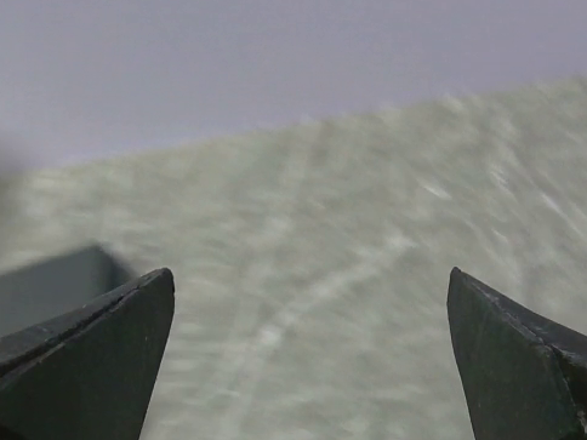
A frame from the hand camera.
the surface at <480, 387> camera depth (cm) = 11.4
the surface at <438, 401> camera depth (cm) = 33.2
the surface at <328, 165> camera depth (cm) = 50.6
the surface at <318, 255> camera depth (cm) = 43.8
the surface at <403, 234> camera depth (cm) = 42.8
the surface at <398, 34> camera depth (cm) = 48.5
